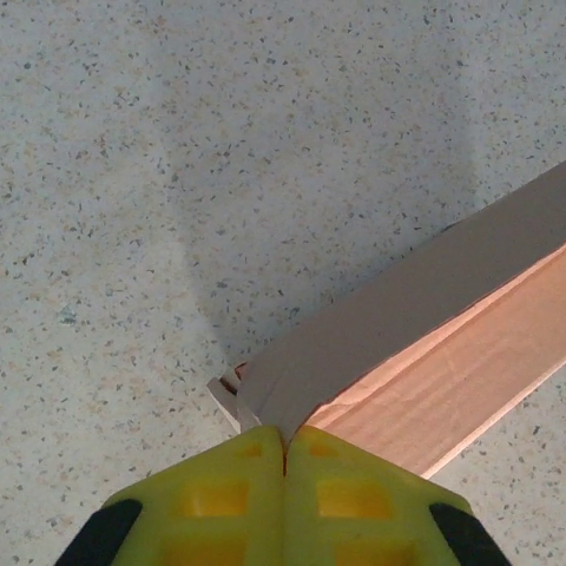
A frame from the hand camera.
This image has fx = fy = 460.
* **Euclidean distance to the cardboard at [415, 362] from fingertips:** 0.068 metres
